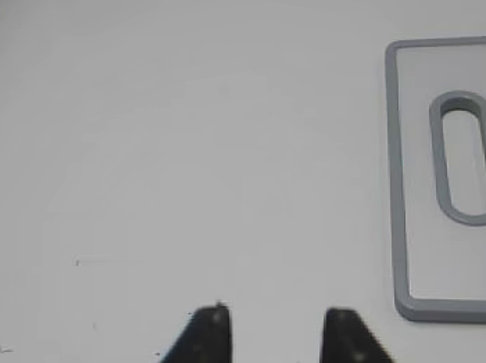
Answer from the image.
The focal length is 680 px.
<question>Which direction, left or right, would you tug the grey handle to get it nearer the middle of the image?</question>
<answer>Left.</answer>
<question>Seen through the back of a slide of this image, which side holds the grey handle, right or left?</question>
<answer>Left.</answer>
